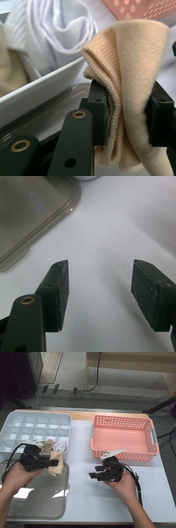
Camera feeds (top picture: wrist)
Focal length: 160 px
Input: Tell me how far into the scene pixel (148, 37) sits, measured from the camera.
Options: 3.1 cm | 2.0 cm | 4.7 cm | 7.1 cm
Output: 7.1 cm
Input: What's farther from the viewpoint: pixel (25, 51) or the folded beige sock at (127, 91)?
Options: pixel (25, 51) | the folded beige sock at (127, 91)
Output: pixel (25, 51)
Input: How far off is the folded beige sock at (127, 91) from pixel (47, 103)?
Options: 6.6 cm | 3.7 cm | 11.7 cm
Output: 11.7 cm
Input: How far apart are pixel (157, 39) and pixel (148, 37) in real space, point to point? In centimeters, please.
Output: 0.5 cm
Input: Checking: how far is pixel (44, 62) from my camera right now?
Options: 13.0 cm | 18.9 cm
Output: 13.0 cm
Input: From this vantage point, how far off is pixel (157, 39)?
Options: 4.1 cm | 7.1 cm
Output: 7.1 cm
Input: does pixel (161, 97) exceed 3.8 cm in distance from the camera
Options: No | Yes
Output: Yes
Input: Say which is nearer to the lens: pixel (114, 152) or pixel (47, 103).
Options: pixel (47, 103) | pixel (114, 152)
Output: pixel (114, 152)
